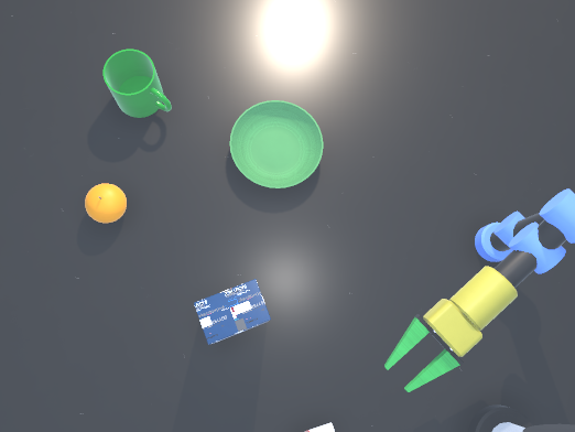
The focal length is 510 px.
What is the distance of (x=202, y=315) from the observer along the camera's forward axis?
728 mm

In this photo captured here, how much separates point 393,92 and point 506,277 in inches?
17.26

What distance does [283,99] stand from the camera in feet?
3.22

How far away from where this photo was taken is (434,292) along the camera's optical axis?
36.17 inches

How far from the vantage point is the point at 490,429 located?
840 mm

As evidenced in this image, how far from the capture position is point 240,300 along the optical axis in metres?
0.74

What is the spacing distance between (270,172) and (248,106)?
0.461ft

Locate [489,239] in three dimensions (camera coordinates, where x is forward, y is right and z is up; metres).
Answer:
(0.912, 0.361, -0.042)

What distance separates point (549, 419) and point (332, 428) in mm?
380

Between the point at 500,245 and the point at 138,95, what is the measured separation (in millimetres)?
676

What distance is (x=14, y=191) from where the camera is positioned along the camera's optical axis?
0.90 m

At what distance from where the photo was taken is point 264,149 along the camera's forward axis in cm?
95.1

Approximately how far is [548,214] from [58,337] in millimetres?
784

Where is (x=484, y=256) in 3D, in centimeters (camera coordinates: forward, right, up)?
(92.7, 35.7, -7.3)

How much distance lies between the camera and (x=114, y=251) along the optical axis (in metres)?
0.89

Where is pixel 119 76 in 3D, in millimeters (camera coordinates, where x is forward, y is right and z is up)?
(934, -311, 258)

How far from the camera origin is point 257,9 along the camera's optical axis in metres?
1.02

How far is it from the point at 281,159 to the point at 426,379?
452mm
